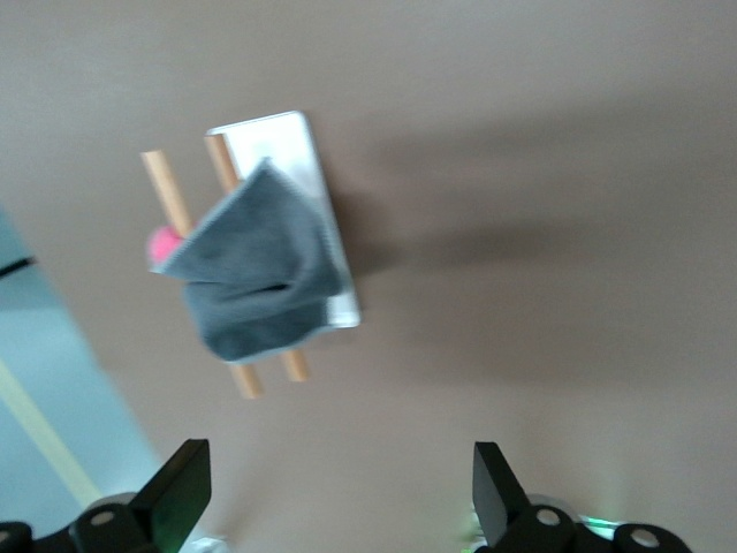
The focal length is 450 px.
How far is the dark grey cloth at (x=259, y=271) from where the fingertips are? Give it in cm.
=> It measures 21.7cm.
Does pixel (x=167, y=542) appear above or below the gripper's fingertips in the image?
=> Pixel (x=167, y=542) appears below the gripper's fingertips in the image.
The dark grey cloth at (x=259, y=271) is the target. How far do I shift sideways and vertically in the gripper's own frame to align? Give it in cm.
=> Move the gripper 7.9cm to the left and 5.3cm up.
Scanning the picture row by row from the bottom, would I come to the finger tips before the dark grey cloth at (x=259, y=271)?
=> Yes.
